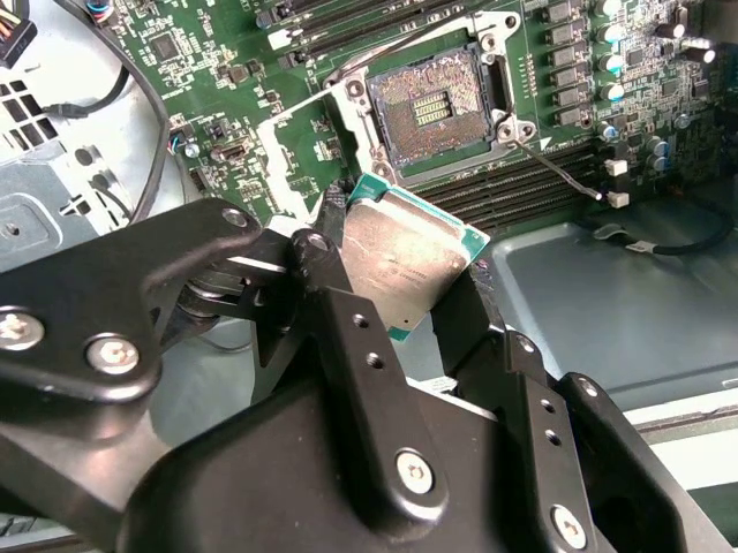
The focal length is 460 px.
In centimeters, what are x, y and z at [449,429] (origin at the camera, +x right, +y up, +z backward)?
(1.5, -2.8, -8.3)

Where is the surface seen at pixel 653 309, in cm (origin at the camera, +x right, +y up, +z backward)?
(13.1, -1.6, -20.8)

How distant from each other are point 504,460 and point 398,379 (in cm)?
2.5

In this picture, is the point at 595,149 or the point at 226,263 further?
the point at 595,149

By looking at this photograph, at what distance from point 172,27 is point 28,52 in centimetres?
8.3

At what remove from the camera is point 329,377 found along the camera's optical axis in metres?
0.080

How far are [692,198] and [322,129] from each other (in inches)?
8.32

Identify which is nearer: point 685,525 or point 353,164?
point 685,525

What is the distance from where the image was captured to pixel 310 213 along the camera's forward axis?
27.9 centimetres

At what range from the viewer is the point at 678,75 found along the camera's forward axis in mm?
236

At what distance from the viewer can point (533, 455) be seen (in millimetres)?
77

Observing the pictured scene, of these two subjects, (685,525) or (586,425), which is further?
(586,425)

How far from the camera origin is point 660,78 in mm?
236

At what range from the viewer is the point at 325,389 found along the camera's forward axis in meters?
0.079

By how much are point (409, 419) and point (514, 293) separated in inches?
7.52

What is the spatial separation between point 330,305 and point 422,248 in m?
0.057

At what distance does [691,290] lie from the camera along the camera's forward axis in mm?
208

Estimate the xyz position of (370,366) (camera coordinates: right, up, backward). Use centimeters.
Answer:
(0.1, -1.6, -7.9)

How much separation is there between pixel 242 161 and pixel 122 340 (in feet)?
0.700

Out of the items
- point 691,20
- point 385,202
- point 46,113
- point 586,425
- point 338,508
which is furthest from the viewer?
point 46,113

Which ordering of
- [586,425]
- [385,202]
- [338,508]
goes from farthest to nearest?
[385,202], [586,425], [338,508]

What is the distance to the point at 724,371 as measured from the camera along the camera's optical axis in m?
0.169

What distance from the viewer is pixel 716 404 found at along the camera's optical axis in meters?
0.152
